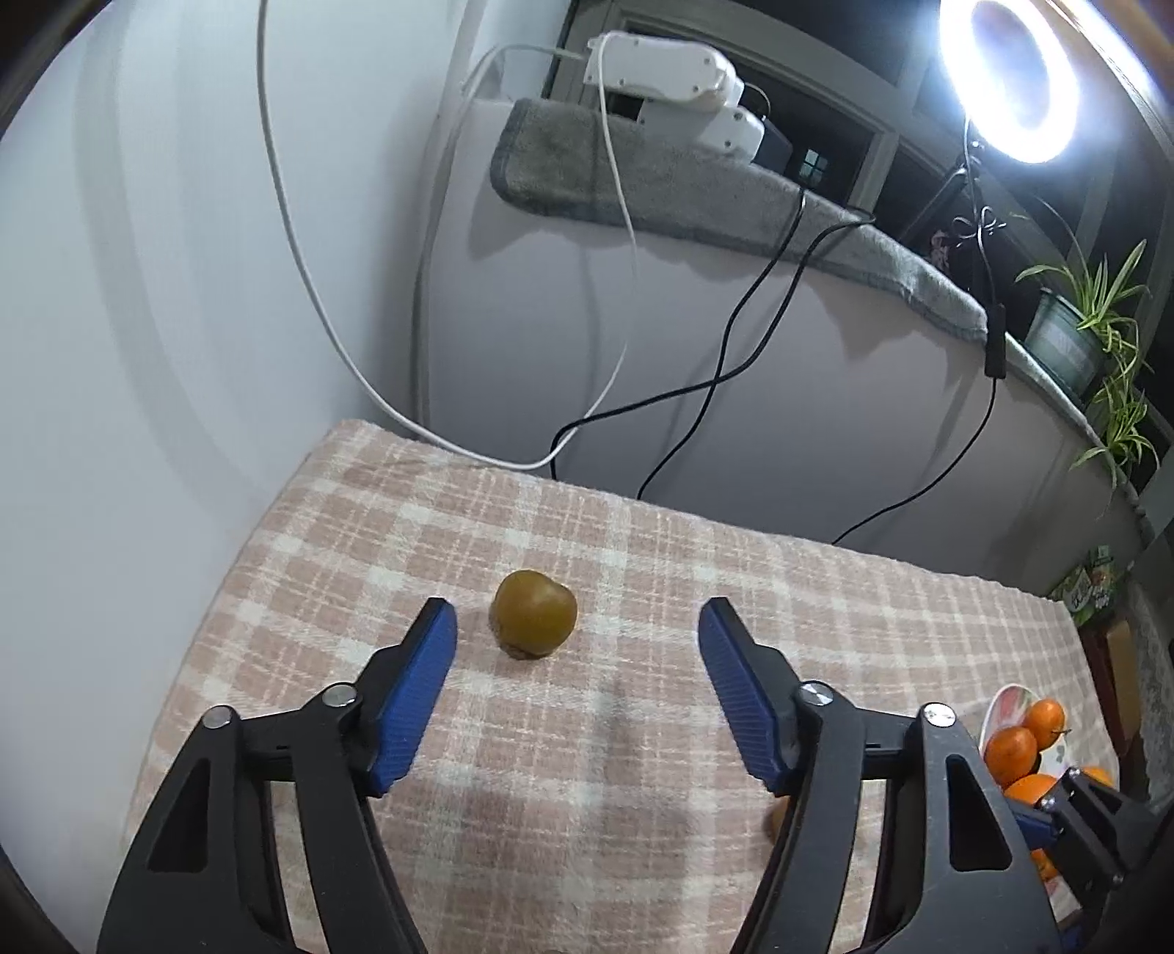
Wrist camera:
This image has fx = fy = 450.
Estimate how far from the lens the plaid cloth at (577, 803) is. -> 134 mm
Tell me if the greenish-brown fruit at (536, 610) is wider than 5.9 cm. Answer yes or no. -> No
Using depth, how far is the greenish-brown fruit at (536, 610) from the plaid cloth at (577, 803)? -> 76 mm
